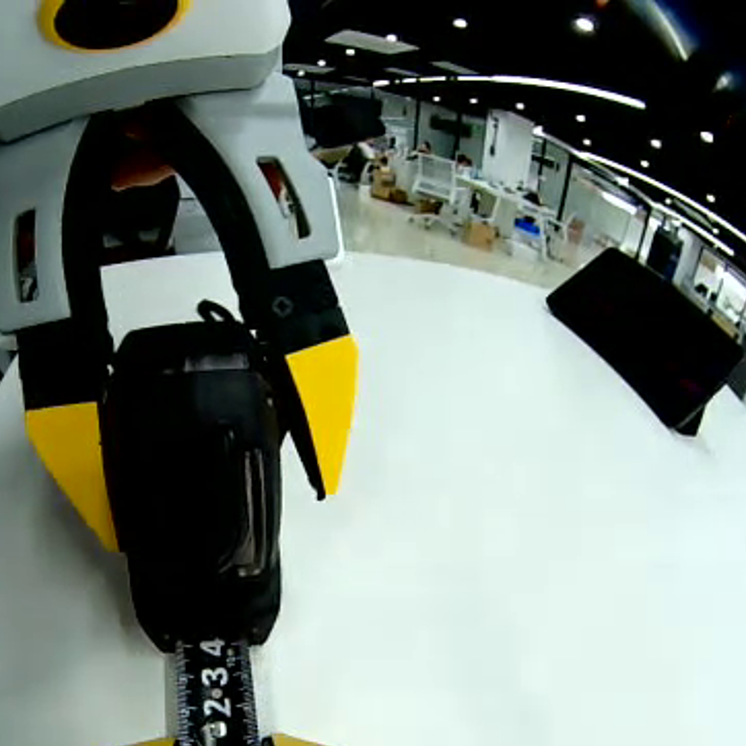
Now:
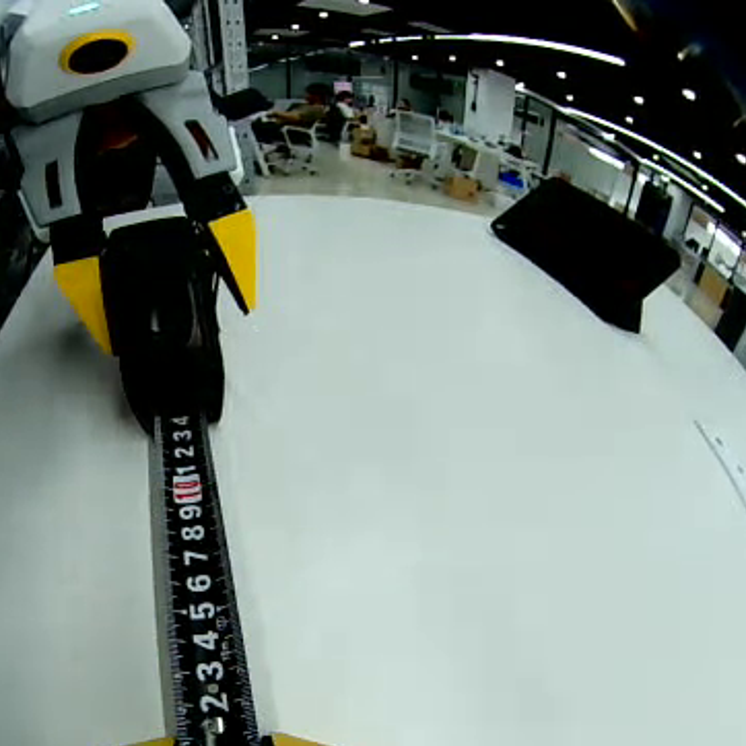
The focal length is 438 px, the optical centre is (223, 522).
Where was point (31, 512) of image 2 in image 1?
[14, 731]
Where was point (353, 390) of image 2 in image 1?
[426, 574]
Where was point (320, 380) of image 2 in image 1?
[386, 557]
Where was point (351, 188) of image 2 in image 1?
[368, 231]
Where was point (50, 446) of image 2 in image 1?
[34, 632]
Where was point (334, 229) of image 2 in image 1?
[384, 305]
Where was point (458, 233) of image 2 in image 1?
[513, 311]
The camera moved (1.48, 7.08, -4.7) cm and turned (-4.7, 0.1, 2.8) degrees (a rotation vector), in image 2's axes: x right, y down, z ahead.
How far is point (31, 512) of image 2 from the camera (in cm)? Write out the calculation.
Same point in image 1: (14, 731)
Lens distortion: too large to triangulate
Estimated depth ≈ 18.1 cm
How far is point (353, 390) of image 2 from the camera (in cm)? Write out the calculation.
Same point in image 1: (426, 574)
Lens distortion: too large to triangulate
Estimated depth ≈ 20.9 cm
